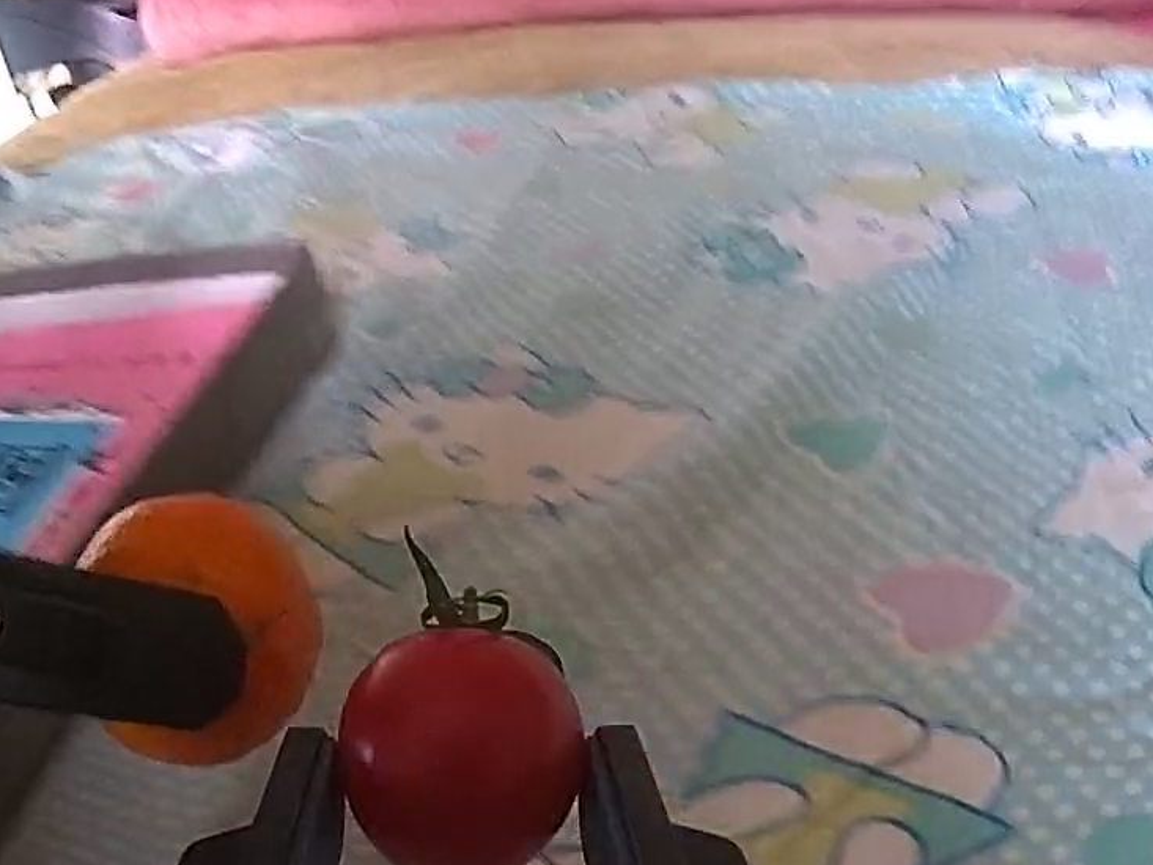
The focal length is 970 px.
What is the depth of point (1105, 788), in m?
0.148
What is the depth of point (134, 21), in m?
1.527
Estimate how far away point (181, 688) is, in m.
0.119
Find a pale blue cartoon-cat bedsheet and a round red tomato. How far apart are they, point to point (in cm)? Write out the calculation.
Pale blue cartoon-cat bedsheet: at (1136, 537), depth ≈ 18.9 cm
Round red tomato: at (455, 728), depth ≈ 10.5 cm
Offset across the image ≈ 16.1 cm
Depth offset = 18.9 − 10.5 = 8.4 cm
Straight-line distance = √(offset across the image² + depth offset²) = √(16.1² + 8.4²) = 18.2 cm
